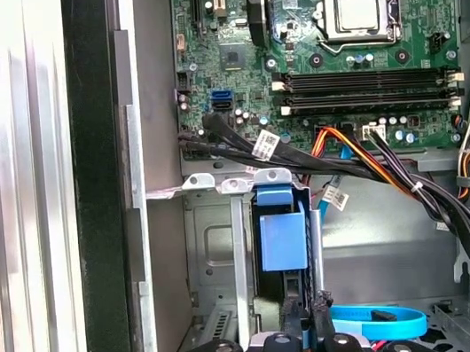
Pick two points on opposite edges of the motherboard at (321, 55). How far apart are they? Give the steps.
Physical size ≈ 24.2 cm
Edge pixels: (176, 55), (458, 55)
Apparent size = 458 - 176 = 282 px
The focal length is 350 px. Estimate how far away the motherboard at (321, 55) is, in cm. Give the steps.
Distance from the camera = focal length · physical size / apparent size = 350 · 24.2 / 282 = 30.0 cm
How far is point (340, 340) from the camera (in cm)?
10.8
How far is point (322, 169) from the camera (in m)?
0.243
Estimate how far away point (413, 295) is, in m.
0.325
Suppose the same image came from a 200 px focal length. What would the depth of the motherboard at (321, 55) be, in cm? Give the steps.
Distance from the camera = focal length · physical size / apparent size = 200 · 24.2 / 282 = 17.2 cm
